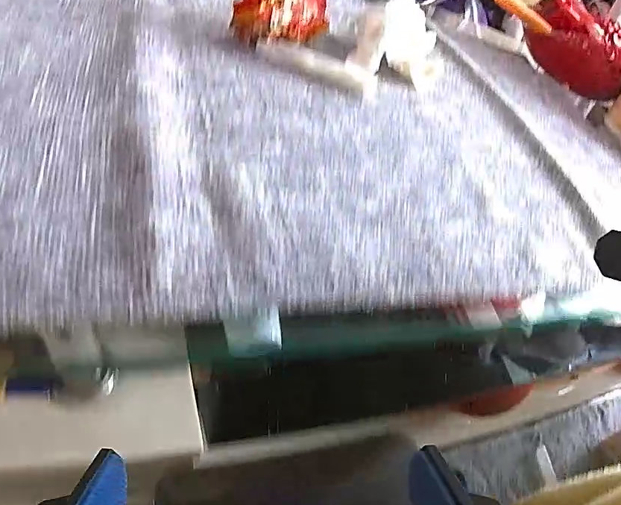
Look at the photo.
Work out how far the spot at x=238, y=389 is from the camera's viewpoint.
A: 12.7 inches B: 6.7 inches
A: 12.7 inches
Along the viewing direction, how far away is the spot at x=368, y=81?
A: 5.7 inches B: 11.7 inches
B: 11.7 inches
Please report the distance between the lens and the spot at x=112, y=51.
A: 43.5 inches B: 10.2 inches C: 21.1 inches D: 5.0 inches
B: 10.2 inches
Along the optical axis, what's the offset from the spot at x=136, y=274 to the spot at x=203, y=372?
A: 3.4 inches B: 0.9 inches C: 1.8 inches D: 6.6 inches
D: 6.6 inches
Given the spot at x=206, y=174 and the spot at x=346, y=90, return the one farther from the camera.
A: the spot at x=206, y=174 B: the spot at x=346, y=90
B: the spot at x=346, y=90
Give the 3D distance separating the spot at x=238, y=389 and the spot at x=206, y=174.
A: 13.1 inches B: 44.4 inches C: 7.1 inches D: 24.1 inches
C: 7.1 inches
